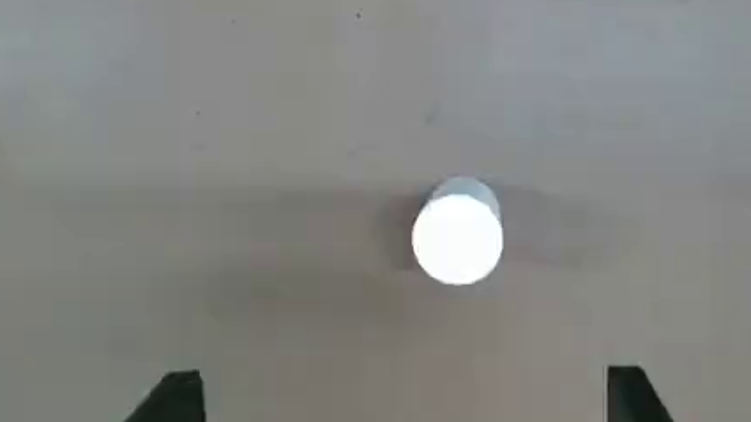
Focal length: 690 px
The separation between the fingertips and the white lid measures 277mm.
